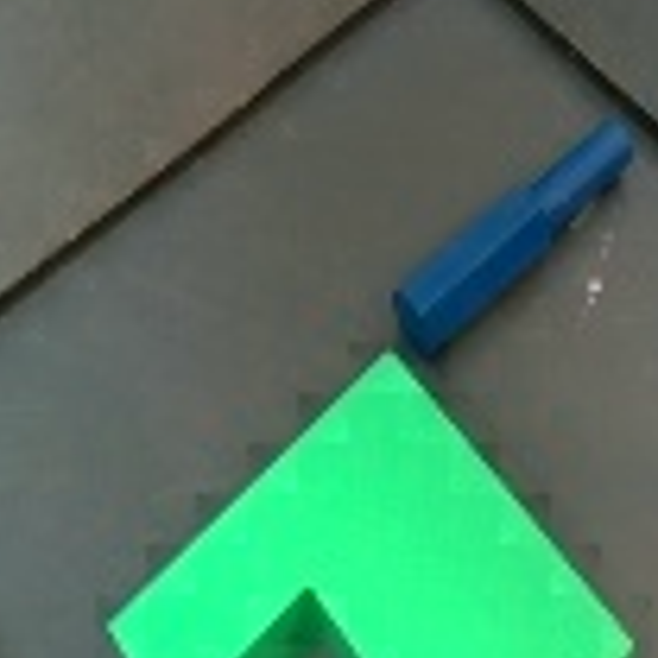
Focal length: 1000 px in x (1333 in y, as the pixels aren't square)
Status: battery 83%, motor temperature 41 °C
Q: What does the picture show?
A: A blue stepped peg-like object lies next to the corner of a bright green piece with a notch or opening, on a grey surface with dark seams.
Q: Distance of the surface at 313,604 from the lens? In cm, please.
A: 28.2
Q: Find the distance between the blue rod at pixel 515,243 and the camera. In cm, please.
A: 33.5
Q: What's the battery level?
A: 83%
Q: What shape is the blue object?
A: Long, with a narrower end
Q: What depth does the camera see the surface at 281,275 at? In cm, please.
A: 36.2
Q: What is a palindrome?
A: A palindrome is a word or phrase that reads the same forwards and backwards.
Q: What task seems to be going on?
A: It may be handling or placing small coloured parts, though no action is clearly visible.
